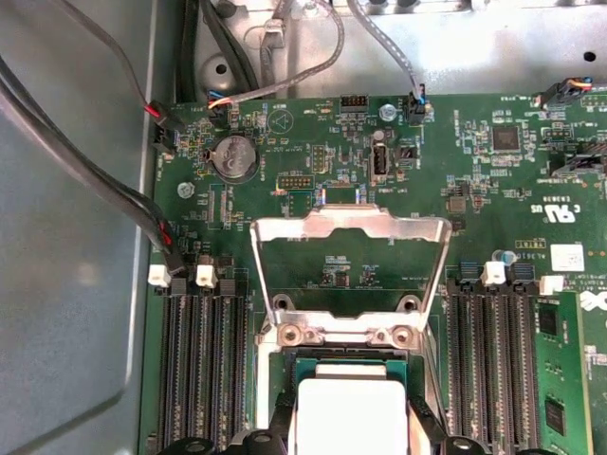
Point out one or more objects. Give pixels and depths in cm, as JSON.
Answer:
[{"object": "socket", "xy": [273, 374], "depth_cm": 16.2}]

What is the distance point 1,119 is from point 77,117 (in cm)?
3.1

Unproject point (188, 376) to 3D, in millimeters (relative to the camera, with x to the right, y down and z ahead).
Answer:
(-50, 64, 164)

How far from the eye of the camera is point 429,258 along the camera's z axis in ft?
0.54

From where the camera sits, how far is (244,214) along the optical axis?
0.17 metres

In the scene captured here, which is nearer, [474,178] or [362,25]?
[474,178]

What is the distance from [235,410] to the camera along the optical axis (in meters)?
0.16

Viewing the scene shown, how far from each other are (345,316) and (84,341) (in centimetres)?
10.1

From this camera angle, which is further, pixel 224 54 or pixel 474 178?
pixel 224 54

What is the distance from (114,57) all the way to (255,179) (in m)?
0.08

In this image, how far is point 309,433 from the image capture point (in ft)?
0.43

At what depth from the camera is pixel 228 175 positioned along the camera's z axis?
6.74 inches

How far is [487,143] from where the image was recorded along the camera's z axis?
0.17 meters

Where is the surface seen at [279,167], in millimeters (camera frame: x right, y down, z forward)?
(-11, -30, 175)

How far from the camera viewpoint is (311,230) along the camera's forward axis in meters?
0.12

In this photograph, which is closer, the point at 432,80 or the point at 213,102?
the point at 213,102

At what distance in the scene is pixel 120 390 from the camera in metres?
0.16

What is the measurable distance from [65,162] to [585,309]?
7.74 inches
